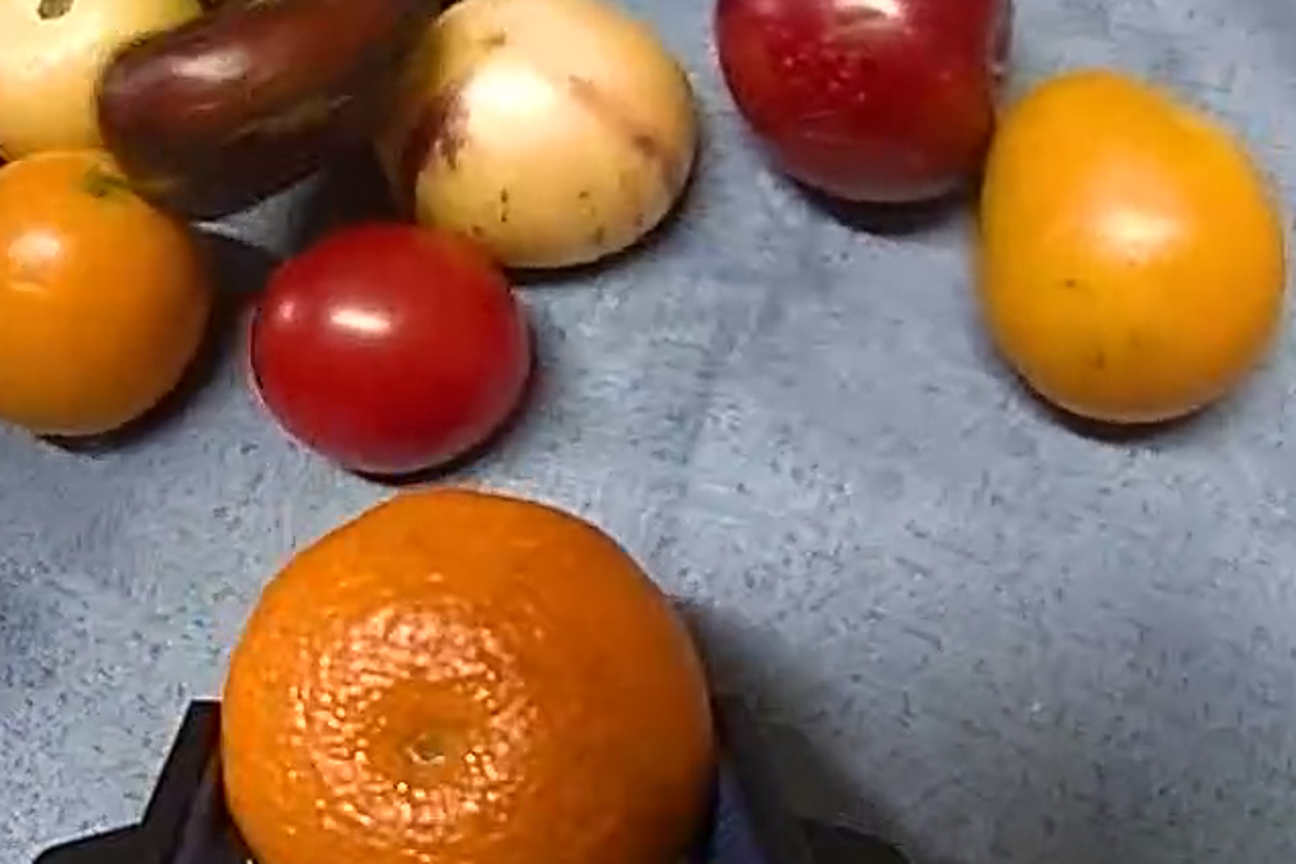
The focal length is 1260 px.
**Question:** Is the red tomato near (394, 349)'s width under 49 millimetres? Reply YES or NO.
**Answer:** YES

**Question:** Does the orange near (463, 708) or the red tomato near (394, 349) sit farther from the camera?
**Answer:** red tomato

